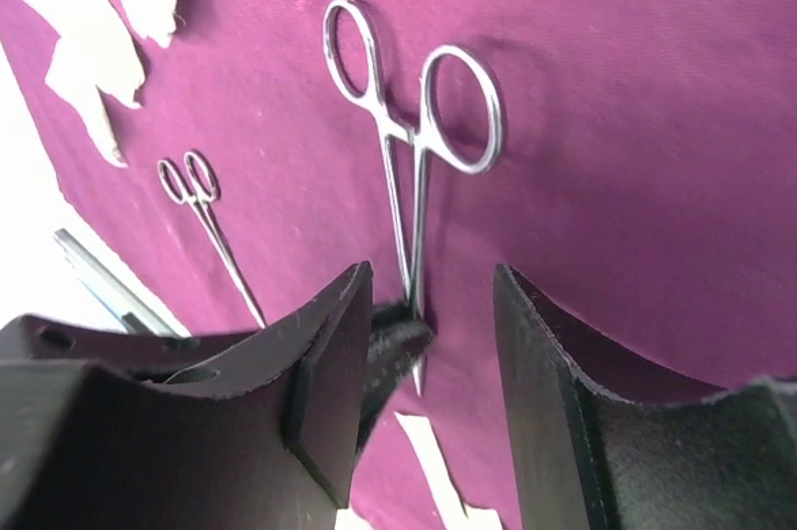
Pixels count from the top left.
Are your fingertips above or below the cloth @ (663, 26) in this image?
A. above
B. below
B
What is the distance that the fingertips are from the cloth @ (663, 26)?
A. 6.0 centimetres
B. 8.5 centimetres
B
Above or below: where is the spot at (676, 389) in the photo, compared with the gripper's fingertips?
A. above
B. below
B
